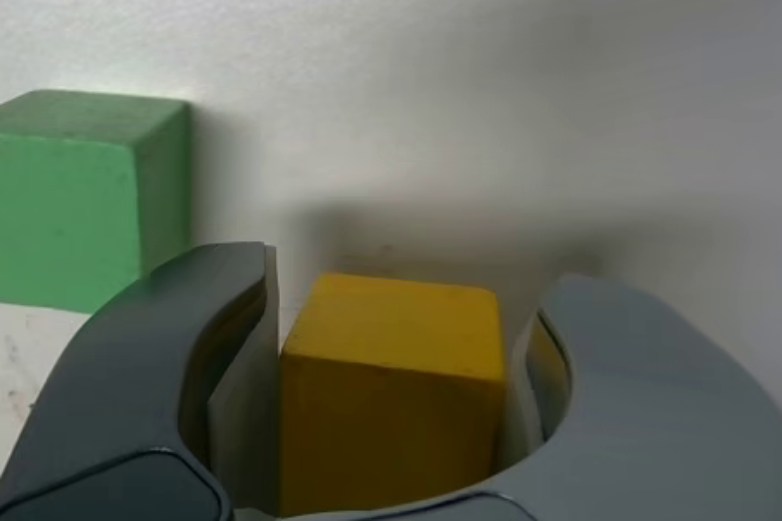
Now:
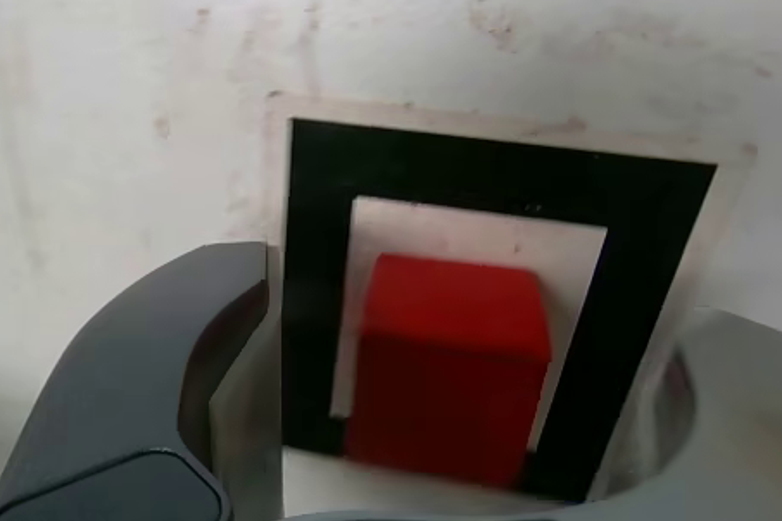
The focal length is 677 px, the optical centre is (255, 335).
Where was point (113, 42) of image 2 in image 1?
out of view
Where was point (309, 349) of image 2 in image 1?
out of view
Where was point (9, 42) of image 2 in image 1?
out of view
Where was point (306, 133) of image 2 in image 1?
hidden
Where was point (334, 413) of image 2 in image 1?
out of view
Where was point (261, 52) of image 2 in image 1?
out of view
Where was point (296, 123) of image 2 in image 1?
hidden
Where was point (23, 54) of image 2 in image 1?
out of view
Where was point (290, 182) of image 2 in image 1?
hidden
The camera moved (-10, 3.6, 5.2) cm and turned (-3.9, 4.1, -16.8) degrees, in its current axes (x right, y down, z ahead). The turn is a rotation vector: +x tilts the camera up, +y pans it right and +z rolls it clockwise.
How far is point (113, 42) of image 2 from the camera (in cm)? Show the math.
In image 1: out of view, so can't triangulate
Depth ≈ 16.5 cm
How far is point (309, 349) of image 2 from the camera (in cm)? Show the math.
In image 1: out of view, so can't triangulate
Depth ≈ 19.8 cm
